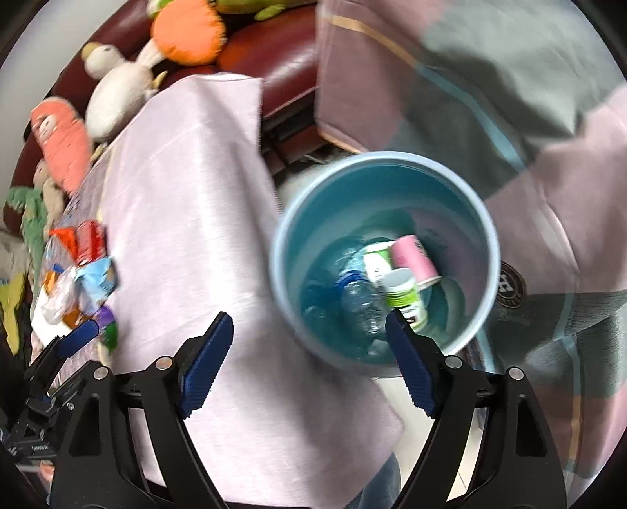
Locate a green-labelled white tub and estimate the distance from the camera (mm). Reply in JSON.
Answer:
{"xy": [404, 294], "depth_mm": 304}

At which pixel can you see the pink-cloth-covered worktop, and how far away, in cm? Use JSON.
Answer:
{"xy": [188, 204], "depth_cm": 23.0}

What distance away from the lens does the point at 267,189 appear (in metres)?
0.356

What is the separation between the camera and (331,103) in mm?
321

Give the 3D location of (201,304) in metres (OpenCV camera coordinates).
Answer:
(-0.095, 0.045, 0.192)

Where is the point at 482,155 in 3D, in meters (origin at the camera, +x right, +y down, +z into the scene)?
(0.183, -0.103, 0.191)

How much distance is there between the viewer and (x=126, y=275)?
0.240 metres

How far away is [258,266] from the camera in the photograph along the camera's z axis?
22.4cm

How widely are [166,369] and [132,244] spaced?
0.263m

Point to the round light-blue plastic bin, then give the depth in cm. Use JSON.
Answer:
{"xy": [352, 202], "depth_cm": 32.4}

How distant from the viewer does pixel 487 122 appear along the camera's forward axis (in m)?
0.159

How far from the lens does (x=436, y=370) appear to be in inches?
2.65

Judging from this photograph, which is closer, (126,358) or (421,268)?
(126,358)

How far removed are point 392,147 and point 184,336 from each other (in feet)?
1.197

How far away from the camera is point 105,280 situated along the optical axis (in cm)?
22.4

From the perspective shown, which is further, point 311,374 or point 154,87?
point 154,87

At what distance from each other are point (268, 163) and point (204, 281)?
0.528m

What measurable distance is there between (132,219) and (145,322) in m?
0.149

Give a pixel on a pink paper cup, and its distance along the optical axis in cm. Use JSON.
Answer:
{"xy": [415, 260], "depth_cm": 35.8}

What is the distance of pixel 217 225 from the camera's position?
0.214 m

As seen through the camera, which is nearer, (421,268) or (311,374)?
(311,374)

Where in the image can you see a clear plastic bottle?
(361, 305)
